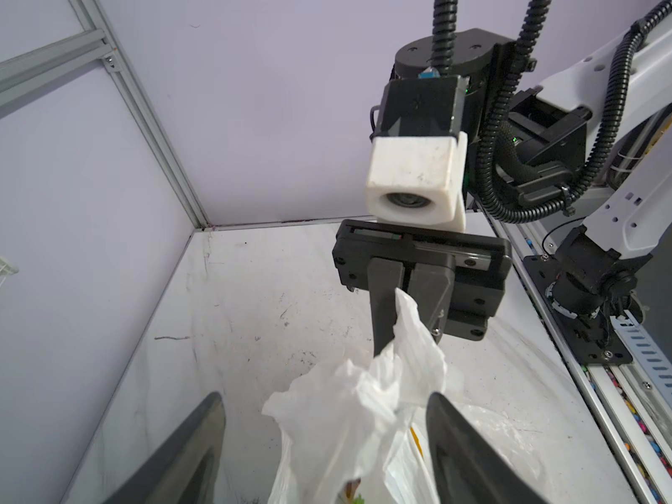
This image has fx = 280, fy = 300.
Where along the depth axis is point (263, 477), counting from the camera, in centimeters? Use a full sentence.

The camera sees point (263, 477) at a depth of 37.3 centimeters.

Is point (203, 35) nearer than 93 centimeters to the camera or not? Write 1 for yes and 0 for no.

1

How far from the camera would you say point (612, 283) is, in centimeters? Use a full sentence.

Point (612, 283) is at a depth of 38.3 centimeters.

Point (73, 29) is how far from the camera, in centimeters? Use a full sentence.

The range from the camera to point (73, 29) is 42.7 centimeters.

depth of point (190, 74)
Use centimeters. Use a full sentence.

The z-distance from the camera to point (190, 74) is 52.5 centimeters.

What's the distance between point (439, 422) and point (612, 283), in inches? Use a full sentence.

Point (439, 422) and point (612, 283) sit about 17.7 inches from each other.

